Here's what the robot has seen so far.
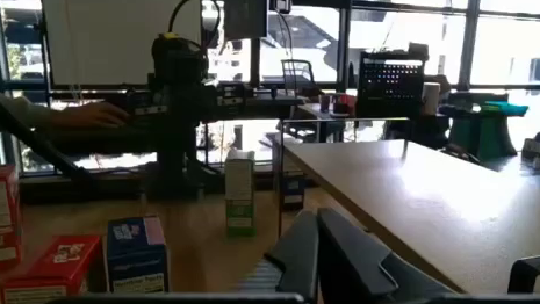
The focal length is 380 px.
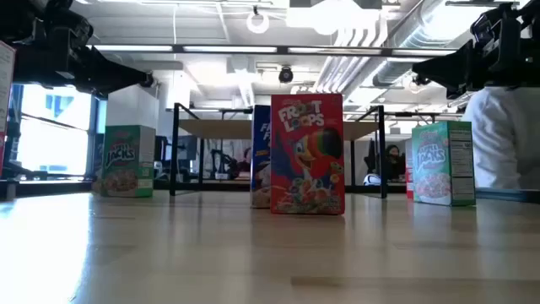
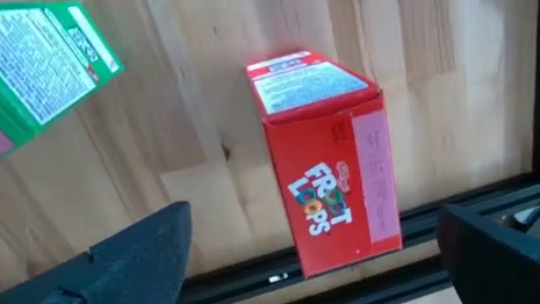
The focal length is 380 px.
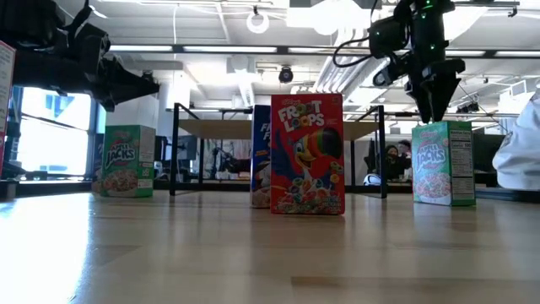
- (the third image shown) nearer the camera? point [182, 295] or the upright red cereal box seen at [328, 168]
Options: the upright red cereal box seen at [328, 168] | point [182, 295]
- the upright red cereal box seen at [328, 168]
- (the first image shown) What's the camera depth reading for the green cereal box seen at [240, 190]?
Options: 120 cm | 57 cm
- 57 cm
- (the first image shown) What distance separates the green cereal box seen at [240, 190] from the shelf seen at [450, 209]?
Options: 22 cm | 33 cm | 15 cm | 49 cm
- 33 cm
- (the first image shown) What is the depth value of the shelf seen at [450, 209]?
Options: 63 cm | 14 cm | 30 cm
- 30 cm
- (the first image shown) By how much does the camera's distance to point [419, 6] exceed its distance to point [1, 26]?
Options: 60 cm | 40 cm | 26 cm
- 60 cm
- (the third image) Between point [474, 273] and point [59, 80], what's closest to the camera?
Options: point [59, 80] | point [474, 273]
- point [474, 273]
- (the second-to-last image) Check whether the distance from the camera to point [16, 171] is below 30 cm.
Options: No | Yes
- Yes
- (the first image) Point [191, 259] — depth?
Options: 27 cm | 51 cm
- 51 cm
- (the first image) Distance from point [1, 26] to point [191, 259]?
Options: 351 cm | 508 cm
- 351 cm
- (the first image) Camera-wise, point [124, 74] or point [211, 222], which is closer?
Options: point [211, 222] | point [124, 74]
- point [211, 222]
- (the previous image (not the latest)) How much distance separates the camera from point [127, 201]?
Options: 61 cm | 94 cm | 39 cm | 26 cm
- 26 cm
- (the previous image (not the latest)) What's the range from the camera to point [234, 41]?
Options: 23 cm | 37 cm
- 23 cm
